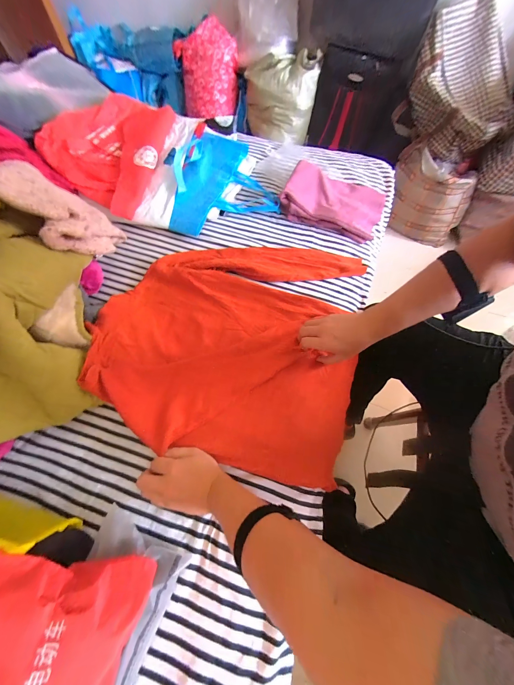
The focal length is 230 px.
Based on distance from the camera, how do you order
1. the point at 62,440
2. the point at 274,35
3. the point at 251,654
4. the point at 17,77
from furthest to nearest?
the point at 274,35, the point at 17,77, the point at 62,440, the point at 251,654

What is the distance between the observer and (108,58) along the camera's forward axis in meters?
1.323

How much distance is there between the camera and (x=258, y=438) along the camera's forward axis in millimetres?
433

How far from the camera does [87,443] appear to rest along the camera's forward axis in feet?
1.447

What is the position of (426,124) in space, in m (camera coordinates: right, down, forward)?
(0.785, -1.015, 1.087)

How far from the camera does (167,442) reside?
16.37 inches

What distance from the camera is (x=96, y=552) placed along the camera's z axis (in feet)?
1.190

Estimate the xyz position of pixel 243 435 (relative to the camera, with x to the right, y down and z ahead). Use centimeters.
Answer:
(-2.5, 17.2, 43.3)

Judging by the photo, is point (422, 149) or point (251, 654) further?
point (422, 149)

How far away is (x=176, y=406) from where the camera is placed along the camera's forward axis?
0.442 m

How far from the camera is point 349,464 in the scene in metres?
0.871

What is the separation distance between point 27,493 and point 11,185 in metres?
0.534

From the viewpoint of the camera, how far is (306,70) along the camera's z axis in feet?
3.736

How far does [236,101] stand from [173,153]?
0.972 meters

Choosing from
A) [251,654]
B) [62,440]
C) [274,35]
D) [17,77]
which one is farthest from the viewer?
[274,35]

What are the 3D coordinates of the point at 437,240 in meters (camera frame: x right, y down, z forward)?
(1.009, -0.571, 1.306)

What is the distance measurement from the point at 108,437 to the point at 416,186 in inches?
62.55

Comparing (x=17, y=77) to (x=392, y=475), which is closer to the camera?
(x=392, y=475)

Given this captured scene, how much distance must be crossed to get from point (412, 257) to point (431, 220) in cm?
19.4

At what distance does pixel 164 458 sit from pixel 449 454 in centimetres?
51.0

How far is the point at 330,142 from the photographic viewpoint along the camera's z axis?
1.474 metres

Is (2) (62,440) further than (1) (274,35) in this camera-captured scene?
No

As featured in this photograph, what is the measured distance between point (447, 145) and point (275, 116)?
2.807 ft
